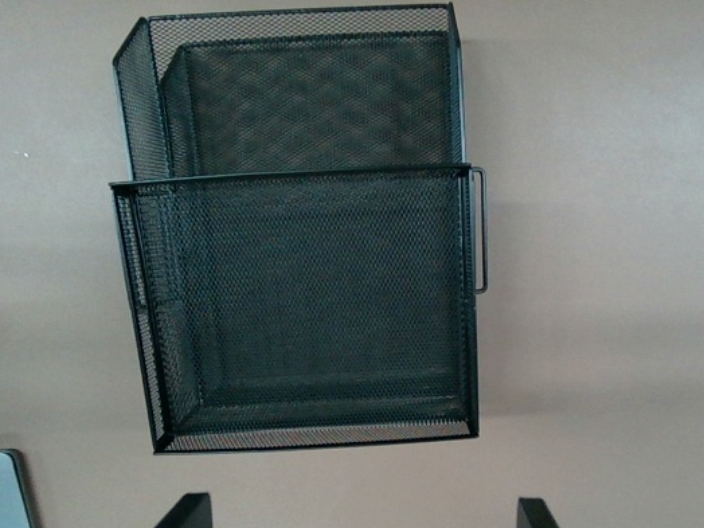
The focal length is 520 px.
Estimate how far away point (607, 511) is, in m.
0.571
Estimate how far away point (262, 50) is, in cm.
47.2
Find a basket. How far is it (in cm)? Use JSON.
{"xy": [336, 331], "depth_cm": 52.1}
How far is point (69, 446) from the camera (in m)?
0.547
